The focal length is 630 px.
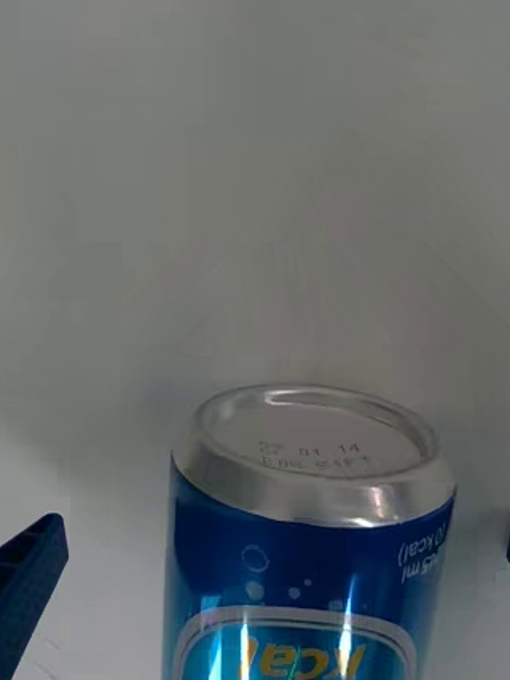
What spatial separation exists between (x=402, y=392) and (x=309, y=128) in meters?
0.059

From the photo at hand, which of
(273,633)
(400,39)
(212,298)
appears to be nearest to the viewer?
(273,633)

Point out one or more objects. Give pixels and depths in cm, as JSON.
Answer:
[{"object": "can", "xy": [309, 631], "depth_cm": 9.5}]

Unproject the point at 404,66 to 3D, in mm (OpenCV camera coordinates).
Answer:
(29, -53, 120)

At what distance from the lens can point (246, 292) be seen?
0.139 meters

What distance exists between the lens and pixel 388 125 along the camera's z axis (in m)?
0.123

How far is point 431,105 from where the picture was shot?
12.0cm

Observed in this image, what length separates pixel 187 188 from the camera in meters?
0.138

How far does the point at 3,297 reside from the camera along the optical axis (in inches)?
6.17

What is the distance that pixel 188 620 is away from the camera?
0.103 m

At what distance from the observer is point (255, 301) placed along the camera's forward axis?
0.455 ft

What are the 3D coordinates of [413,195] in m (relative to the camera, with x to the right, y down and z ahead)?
(0.032, -0.029, 0.125)

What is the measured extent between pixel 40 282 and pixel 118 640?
98 mm

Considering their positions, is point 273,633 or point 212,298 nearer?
point 273,633

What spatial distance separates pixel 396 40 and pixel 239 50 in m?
0.031

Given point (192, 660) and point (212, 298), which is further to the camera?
point (212, 298)

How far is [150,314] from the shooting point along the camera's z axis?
147mm

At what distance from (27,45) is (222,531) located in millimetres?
114
